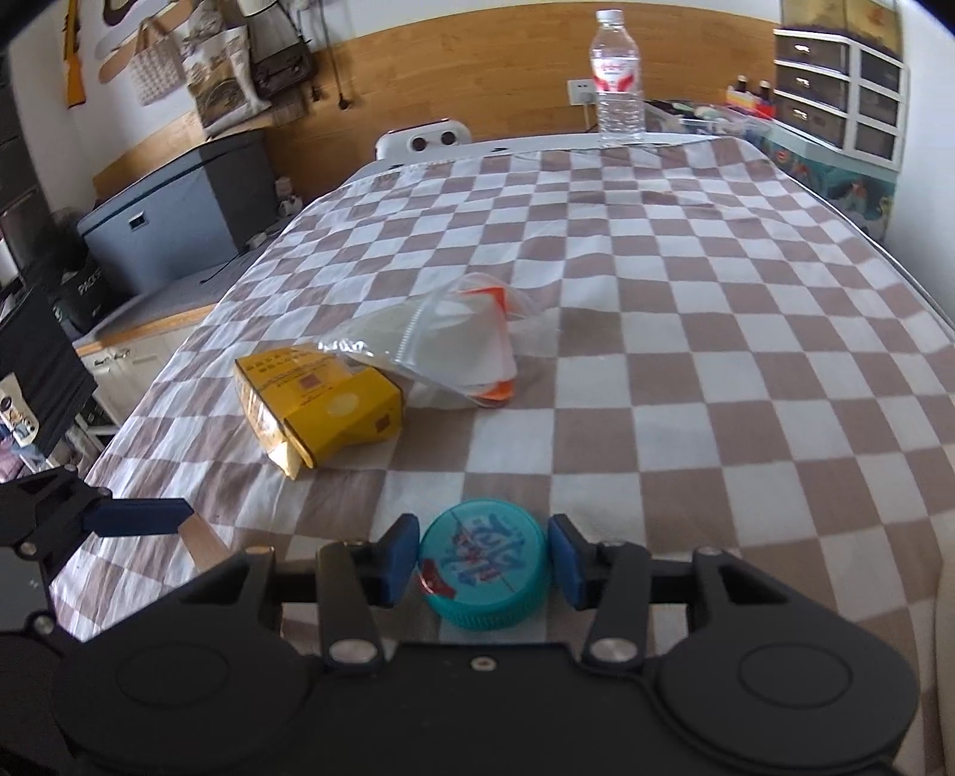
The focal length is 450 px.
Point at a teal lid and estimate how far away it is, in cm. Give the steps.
Location: (482, 559)
Edges: (419, 570), (547, 559)
Span in the image = √((547 − 419)² + (570 − 559)²) = 128 px
Actual span ≈ 4.0 cm
Distance = focal length × actual span / span in the image = 450 × 4.0 / 128 = 14.1 cm
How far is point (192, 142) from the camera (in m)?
1.152
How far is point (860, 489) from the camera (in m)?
0.148
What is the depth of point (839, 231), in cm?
31.2
